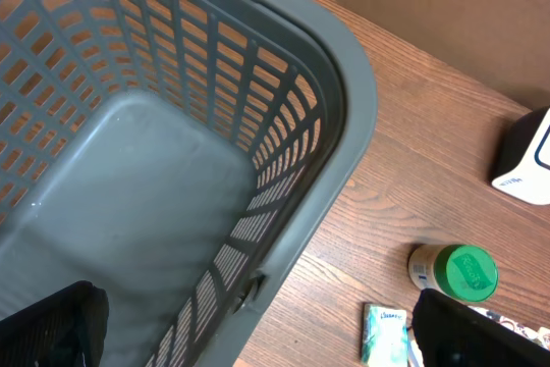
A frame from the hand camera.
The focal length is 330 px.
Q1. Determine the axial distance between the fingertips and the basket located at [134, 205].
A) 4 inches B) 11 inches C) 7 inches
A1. B

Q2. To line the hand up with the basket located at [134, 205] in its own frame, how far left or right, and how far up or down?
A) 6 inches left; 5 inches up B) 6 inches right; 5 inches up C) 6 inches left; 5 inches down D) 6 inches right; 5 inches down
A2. C

